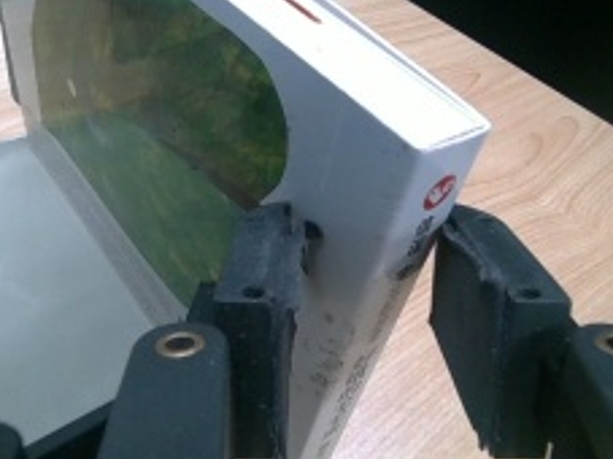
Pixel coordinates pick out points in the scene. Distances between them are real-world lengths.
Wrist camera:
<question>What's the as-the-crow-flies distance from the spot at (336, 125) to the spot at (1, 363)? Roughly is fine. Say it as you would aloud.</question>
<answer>fifteen centimetres</answer>
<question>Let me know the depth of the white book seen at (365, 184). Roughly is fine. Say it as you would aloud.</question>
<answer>eight centimetres</answer>
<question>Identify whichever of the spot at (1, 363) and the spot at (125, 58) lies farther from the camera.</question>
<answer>the spot at (1, 363)</answer>
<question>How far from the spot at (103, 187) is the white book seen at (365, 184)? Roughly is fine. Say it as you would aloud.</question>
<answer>thirteen centimetres</answer>
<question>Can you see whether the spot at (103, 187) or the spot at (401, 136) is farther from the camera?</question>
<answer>the spot at (103, 187)</answer>
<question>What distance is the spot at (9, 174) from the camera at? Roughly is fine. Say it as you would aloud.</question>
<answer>twenty-three centimetres</answer>
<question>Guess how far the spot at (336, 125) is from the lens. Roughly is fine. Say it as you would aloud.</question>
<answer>eight centimetres</answer>
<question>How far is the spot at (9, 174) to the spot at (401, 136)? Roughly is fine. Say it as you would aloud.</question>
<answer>twenty centimetres</answer>
